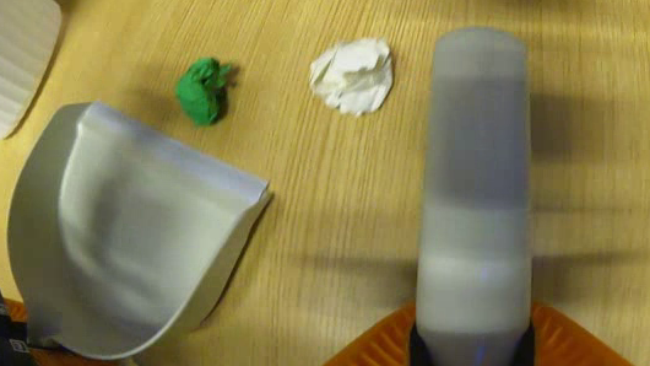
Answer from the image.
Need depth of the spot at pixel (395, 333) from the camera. 0.112 m
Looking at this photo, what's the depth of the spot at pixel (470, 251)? 0.100 m
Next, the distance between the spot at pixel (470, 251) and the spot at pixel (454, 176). 0.024 m
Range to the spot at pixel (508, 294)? 0.095 m
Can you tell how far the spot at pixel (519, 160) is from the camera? 0.099 m
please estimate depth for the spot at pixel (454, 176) 0.104 m
